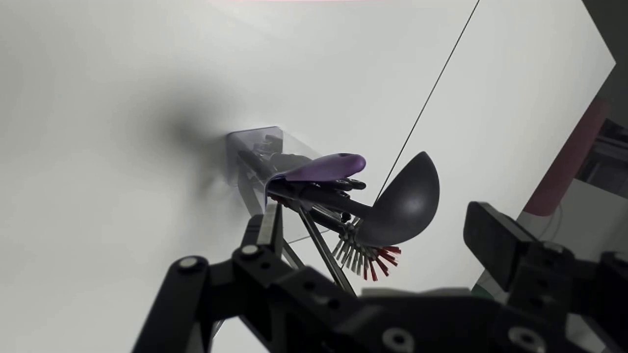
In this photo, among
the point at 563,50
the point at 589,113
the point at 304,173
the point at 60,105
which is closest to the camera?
the point at 304,173

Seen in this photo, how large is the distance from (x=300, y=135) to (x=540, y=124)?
0.81 metres

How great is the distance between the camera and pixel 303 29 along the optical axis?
51.0cm

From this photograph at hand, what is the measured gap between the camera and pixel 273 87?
1.717ft

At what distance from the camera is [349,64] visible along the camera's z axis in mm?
577

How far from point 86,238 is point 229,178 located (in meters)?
0.21

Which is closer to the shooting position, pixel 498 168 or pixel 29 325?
pixel 29 325

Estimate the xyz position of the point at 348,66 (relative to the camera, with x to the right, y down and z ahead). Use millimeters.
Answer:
(68, -189, 577)

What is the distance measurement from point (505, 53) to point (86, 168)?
2.822ft

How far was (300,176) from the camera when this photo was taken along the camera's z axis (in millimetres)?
349

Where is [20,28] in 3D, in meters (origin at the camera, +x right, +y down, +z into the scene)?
(-0.302, -0.155, 0.352)

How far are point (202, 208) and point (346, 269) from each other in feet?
1.36

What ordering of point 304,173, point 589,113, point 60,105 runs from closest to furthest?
point 304,173 → point 60,105 → point 589,113

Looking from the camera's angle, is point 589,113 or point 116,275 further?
point 589,113

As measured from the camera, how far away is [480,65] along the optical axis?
0.75 metres

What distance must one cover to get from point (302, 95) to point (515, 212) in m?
0.99

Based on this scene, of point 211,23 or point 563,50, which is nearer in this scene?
point 211,23

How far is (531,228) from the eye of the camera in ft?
6.01

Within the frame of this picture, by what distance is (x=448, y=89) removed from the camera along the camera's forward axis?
72.9 centimetres

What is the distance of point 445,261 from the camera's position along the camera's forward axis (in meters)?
1.05

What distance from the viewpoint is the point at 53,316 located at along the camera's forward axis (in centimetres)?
49.5

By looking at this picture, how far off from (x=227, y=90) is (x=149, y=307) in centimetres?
39.0

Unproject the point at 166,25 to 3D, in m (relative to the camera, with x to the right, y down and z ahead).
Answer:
(-0.178, -0.187, 0.418)
